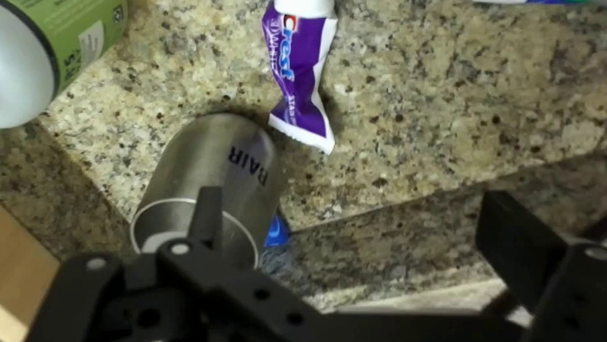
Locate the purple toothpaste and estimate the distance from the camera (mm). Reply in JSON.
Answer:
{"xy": [299, 72], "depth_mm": 302}

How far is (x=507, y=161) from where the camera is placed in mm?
343

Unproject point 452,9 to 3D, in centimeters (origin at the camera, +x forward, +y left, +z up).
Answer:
(28.2, -8.7, 9.5)

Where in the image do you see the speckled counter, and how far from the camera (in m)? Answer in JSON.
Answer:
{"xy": [434, 116], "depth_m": 0.328}

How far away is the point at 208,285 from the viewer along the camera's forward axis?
96 millimetres

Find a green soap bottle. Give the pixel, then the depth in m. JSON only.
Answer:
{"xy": [42, 33], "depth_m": 0.213}

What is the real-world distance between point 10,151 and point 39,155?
2.5 cm

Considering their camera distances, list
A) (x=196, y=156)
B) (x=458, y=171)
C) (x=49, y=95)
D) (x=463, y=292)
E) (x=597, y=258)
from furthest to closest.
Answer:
(x=458, y=171), (x=463, y=292), (x=196, y=156), (x=49, y=95), (x=597, y=258)

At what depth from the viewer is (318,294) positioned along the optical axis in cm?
35.2

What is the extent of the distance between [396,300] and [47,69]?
0.257 meters

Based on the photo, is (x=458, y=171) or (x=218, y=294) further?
(x=458, y=171)

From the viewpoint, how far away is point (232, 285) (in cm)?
9.4

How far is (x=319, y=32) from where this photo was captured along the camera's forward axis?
0.286 meters

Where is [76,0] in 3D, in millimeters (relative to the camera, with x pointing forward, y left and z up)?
(240, 121, 91)

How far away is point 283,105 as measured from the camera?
0.328 metres

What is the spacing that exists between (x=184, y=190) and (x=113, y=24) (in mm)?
112

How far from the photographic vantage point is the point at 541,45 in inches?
11.38

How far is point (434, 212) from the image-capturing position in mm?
357

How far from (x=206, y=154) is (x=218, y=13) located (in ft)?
0.306

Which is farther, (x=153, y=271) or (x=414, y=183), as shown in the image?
(x=414, y=183)

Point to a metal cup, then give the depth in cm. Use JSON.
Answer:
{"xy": [222, 167], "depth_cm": 27.9}
